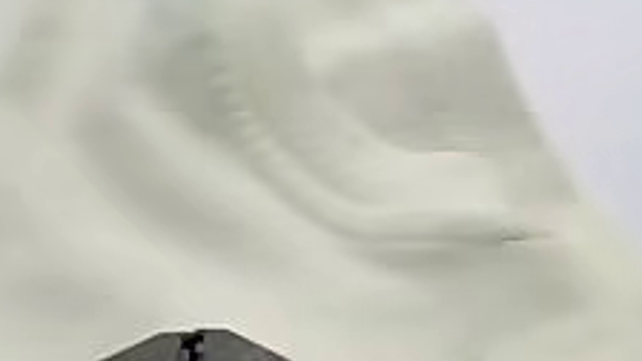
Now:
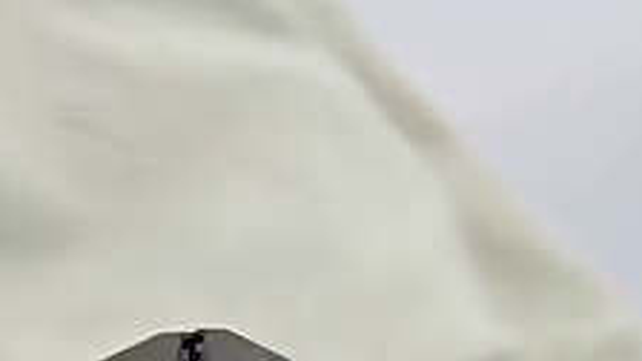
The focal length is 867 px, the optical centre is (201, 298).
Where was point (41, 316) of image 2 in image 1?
[377, 12]
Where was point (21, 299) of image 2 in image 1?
[362, 2]
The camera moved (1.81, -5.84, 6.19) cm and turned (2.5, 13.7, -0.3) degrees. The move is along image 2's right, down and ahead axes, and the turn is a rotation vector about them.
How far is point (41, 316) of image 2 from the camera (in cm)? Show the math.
In image 1: (377, 12)
Lens distortion: small
Corrected for the turn = (377, 12) rotated by (-2.5, -13.7, 0.3) degrees = (168, 59)
Shift in y = 59 − 316 = -257 px
Pixels from centre = 59 − 298 = -239 px
Depth = (focal length × move down − pixels from centre × move ahead) ÷ shift = (867 × (-5.84) − (-239) × 6.19) ÷ (-257) = (-5063.28 − (-1479.41)) ÷ (-257) = -3583.87 ÷ (-257) = 13.9 cm
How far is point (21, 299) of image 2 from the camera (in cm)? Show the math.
In image 1: (362, 2)
Lens distortion: small
Corrected for the turn = (362, 2) rotated by (-2.5, -13.7, 0.3) degrees = (153, 48)
Shift in y = 48 − 299 = -251 px
Pixels from centre = 48 − 298 = -250 px
Depth = (focal length × move down − pixels from centre × move ahead) ÷ shift = (867 × (-5.84) − (-250) × 6.19) ÷ (-251) = (-5063.28 − (-1547.5)) ÷ (-251) = -3515.78 ÷ (-251) = 14.0 cm
